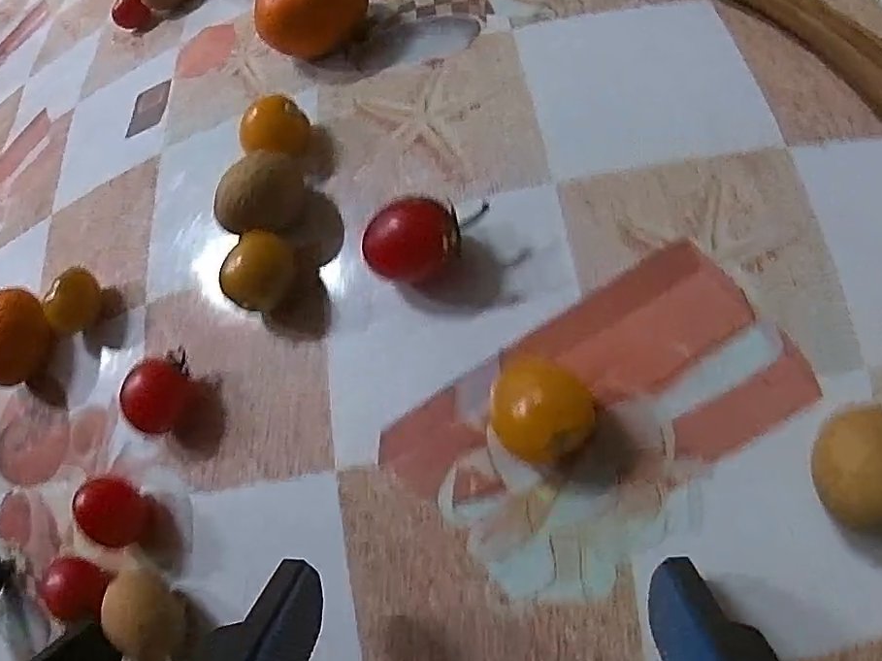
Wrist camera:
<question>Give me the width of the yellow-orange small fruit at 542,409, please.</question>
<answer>About 0.023 m.</answer>
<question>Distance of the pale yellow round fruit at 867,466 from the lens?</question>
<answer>That's 0.099 m.</answer>
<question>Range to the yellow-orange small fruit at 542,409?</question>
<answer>Maybe 0.119 m.</answer>
